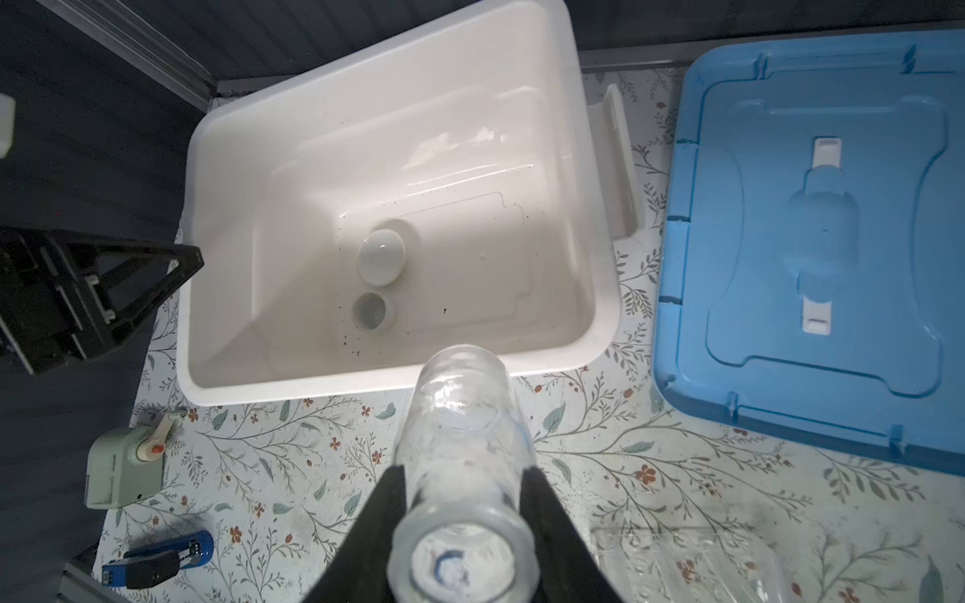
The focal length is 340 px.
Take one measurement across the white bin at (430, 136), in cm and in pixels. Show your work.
Actual span ≈ 34.3 cm
Opposite edges: (185, 221), (632, 173)
Apparent span = sqrt((632 - 185)^2 + (221 - 173)^2) = 450 px
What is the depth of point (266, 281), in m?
0.33
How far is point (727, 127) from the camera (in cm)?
32.6
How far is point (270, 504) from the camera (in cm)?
41.9
